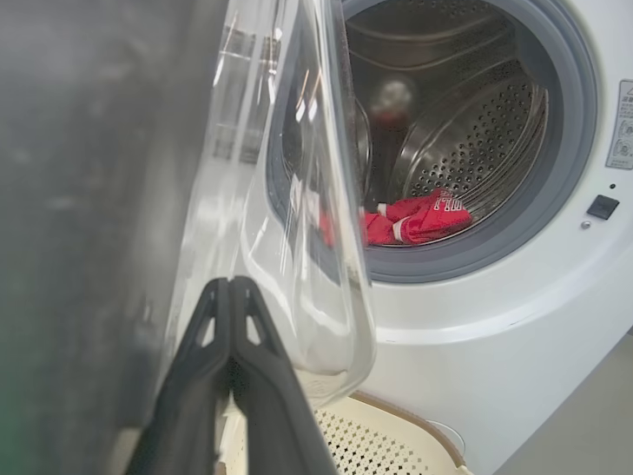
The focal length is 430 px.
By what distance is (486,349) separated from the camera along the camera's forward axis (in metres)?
0.527

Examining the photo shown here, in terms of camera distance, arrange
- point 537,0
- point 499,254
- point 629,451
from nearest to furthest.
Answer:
point 537,0, point 499,254, point 629,451

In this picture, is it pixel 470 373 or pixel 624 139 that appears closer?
pixel 624 139

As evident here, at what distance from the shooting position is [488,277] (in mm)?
506

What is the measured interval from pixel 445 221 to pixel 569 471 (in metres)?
0.525

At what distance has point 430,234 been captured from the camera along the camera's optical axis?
552mm

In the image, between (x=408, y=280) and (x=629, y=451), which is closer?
(x=408, y=280)

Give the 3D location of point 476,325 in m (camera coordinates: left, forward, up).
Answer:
(-0.177, 0.525, -0.099)

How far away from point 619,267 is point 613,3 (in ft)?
0.792

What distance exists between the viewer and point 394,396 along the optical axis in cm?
57.8

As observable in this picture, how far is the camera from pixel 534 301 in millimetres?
502

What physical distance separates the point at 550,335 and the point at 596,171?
180 millimetres

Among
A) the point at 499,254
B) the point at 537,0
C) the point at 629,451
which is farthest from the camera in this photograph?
the point at 629,451

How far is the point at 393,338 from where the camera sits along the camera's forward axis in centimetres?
54.1

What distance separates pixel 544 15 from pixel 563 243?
0.221m

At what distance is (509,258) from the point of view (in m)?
0.493

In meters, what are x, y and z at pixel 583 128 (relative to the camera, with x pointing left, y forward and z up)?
(-0.236, 0.423, 0.099)

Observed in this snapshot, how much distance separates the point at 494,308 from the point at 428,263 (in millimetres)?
87

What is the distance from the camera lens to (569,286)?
0.489 m

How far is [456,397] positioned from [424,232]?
20.6 cm

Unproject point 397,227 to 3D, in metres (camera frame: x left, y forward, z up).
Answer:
(-0.099, 0.564, 0.012)

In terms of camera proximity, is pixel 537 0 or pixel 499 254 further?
pixel 499 254

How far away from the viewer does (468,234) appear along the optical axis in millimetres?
513
